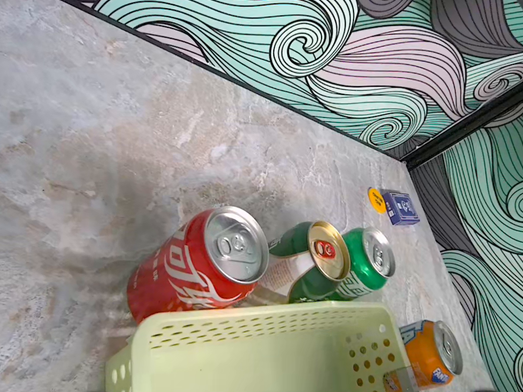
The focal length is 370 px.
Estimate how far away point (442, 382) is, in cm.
38.7
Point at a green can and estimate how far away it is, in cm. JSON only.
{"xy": [368, 245], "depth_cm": 37.9}
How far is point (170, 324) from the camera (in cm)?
23.8
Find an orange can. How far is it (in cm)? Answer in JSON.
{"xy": [430, 341], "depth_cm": 38.8}
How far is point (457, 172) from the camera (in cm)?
87.4
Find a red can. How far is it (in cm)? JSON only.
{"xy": [207, 266], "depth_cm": 23.8}
